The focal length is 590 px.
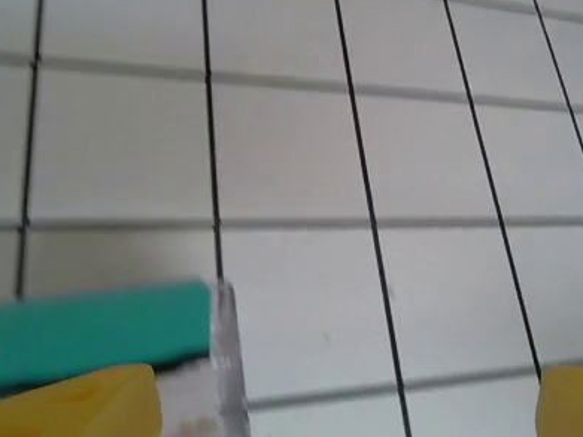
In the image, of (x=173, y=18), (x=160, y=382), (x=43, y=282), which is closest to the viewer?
(x=160, y=382)

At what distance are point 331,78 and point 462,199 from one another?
0.406 feet

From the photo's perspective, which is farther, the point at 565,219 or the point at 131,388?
the point at 565,219

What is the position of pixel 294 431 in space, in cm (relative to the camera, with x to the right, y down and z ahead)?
(0.2, 11.1, 31.6)

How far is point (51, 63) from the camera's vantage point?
34.8 centimetres

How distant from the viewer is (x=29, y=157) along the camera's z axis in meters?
0.326

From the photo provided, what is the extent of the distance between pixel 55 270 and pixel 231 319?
9.8 centimetres

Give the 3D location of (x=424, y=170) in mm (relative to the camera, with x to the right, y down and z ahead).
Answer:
(92, -33, 400)

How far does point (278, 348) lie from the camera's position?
0.329 m

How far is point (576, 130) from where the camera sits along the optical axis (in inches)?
18.10

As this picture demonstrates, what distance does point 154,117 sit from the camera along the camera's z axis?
0.356 m

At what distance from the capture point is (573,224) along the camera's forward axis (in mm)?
424

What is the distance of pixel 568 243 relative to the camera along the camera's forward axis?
1.362ft

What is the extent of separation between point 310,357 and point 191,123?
155 millimetres

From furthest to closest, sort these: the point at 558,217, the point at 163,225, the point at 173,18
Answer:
the point at 558,217 > the point at 173,18 > the point at 163,225

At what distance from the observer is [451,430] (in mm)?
341

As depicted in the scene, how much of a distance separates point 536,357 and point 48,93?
338mm

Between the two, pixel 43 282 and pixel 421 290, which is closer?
pixel 43 282

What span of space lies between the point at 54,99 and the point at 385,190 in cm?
20.7

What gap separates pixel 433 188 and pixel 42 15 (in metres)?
0.269

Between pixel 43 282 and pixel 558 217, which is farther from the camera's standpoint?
pixel 558 217

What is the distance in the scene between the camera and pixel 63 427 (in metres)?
0.076

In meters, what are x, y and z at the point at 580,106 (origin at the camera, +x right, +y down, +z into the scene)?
(0.243, -0.094, 0.472)
